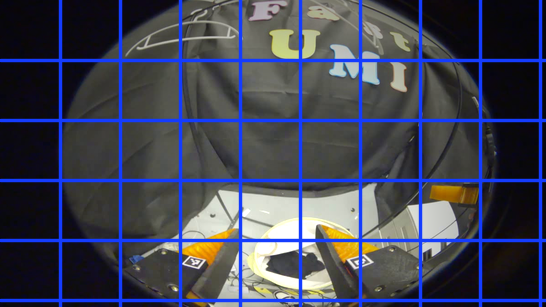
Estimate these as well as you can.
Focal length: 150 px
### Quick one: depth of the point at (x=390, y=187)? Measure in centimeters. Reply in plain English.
That's 82.9 cm.

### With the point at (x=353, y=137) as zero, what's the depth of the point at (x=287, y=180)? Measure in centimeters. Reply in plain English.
36.4 cm behind.

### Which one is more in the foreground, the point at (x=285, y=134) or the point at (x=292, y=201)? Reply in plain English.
The point at (x=285, y=134) is nearer.

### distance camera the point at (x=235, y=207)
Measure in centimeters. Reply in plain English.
Around 110.9 cm.

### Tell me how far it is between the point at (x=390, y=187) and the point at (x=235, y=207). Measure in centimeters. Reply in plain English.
Around 125.9 cm.

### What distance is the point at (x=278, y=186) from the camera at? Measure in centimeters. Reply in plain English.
The point at (x=278, y=186) sits about 119.8 cm away.

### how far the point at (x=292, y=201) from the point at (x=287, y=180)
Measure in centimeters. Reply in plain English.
Looks like 22.7 cm.

